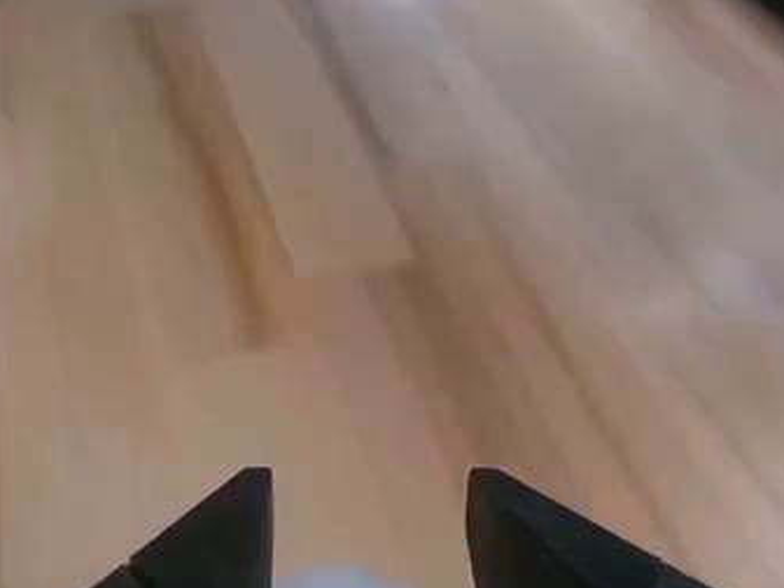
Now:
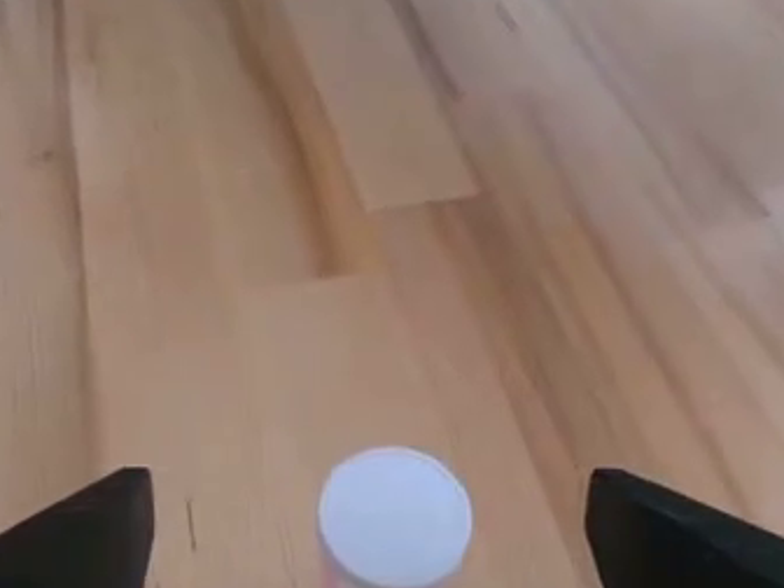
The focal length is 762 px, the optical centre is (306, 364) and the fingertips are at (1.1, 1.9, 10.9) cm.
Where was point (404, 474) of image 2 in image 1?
out of view
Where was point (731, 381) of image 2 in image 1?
[681, 460]
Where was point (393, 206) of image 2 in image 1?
[325, 273]
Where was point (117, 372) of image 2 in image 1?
[22, 456]
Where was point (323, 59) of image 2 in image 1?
[254, 121]
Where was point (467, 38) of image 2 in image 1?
[401, 103]
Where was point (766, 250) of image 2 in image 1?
[701, 317]
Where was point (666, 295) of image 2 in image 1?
[608, 365]
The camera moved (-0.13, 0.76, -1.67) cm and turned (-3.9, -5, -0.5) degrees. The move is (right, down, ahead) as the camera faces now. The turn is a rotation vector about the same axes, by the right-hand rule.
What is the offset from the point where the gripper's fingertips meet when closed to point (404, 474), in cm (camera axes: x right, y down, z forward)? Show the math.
In image 1: out of view, so can't triangulate
Depth ~ 13.2 cm
Right of the camera = (x - centre x) * depth / focal length = (404 - 306) * 13.2 / 762 = 1.7 cm
Down from the camera = (y - centre y) * depth / focal length = (474 - 364) * 13.2 / 762 = 1.9 cm
From the fingertips = (right, down, depth) - fingertips = (1.7, 1.9, 13.2) - (1.1, 1.9, 10.9) = (0.6, 0.0, 2.3) cm
Between the fingers? no
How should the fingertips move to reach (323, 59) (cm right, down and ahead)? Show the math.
In image 1: (254, 121)
Lens distortion: small
Without the rotation = (254, 121) rotated by (3.9, 5, 0.5) degrees = (323, 63)
Parallax in y = 63 - 59 = 4 px, too small to triangulate
Depth ~ 30.2 cm
Right of the camera = (x - centre x) * depth / focal length = (323 - 306) * 30.2 / 762 = 0.7 cm
Down from the camera = (y - centre y) * depth / focal length = (59 - 364) * 30.2 / 762 = -12.1 cm
From the fingertips = (right, down, depth) - fingertips = (0.7, -12.1, 30.2) - (1.1, 1.9, 10.9) = (-0.4, -14.0, 19.3) cm
Between the fingers? no
